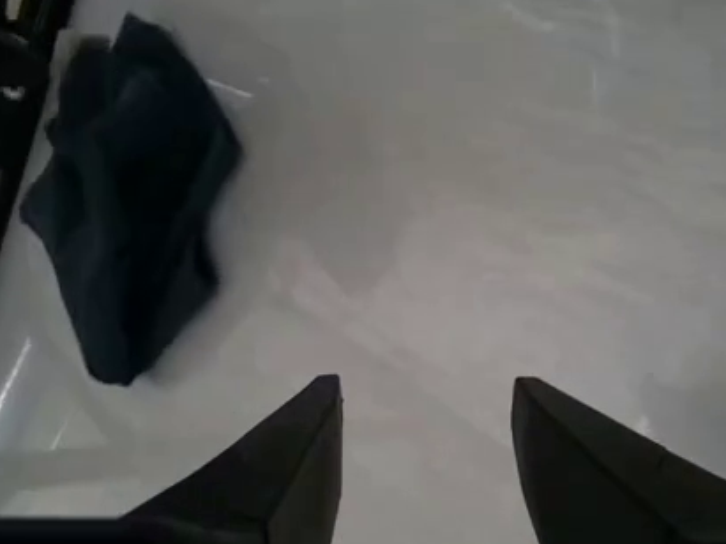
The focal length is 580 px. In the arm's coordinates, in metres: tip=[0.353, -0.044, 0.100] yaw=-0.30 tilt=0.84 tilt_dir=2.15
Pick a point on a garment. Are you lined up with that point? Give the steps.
Garment: pixel (145, 159)
Spot straight below the gripper: (617, 387)
Offset right in the image ≈ -0.257 m
Offset up in the image ≈ 0.133 m
Image right, in the arm's axes = (cos(yaw), sin(yaw)) = (cos(-0.30), sin(-0.30)) = (0.955, -0.296)
Image up, in the arm's axes = (-sin(yaw), cos(yaw)) = (0.296, 0.955)
Move = offset right · image right + offset up · image up = -0.257 · (0.955, -0.296) + 0.133 · (0.296, 0.955) = (-0.206, 0.203) m
Target = tip + move = (0.353, -0.044) + (-0.206, 0.203) = (0.147, 0.159) m
Length of the move = √((-0.206)² + 0.203²) = 0.289 m
Lined up (within 0.02 m)? 0.289 ≥ 0.02, so no
